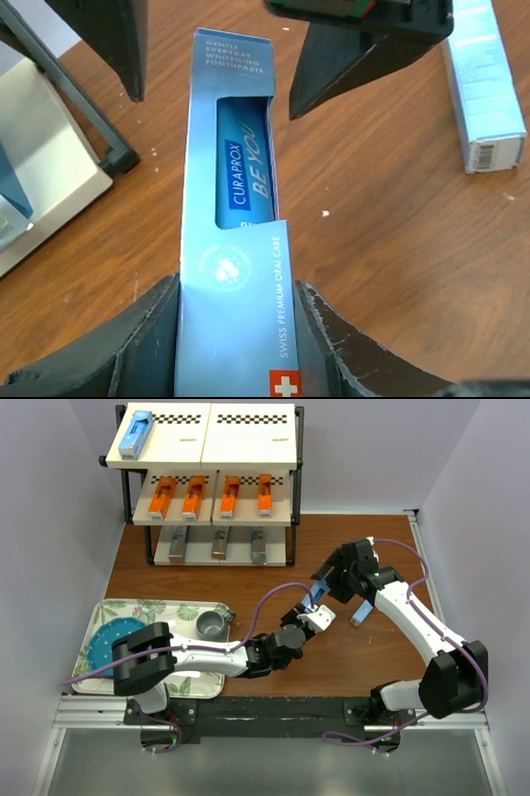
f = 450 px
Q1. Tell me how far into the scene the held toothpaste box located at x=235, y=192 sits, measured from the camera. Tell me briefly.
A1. Around 159 mm.

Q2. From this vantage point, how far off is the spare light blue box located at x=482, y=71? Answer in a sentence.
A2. I'd say 300 mm.

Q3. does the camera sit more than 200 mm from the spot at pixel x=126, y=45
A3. No

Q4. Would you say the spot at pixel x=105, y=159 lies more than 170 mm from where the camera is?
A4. Yes

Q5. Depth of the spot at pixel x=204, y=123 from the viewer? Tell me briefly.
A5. Depth: 173 mm.

